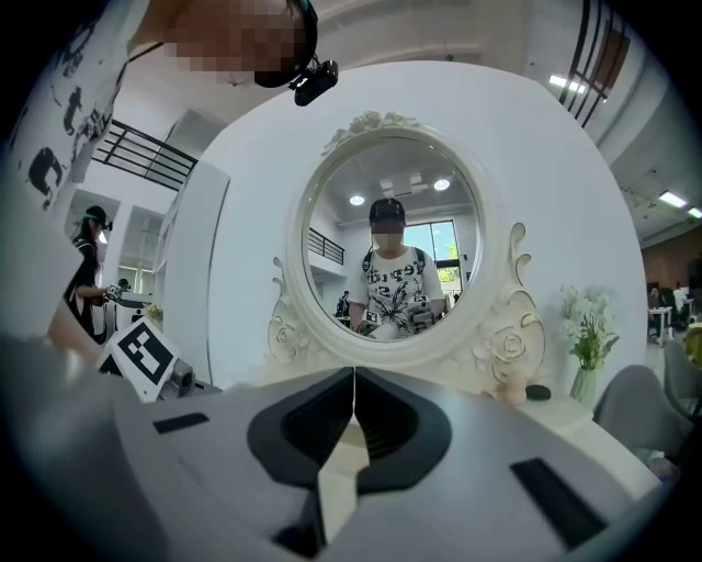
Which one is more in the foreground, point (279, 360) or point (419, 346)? That's point (419, 346).
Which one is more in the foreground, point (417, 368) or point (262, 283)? That's point (417, 368).
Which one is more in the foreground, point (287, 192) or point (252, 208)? That's point (287, 192).
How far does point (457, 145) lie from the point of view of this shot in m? 0.283 metres or so.
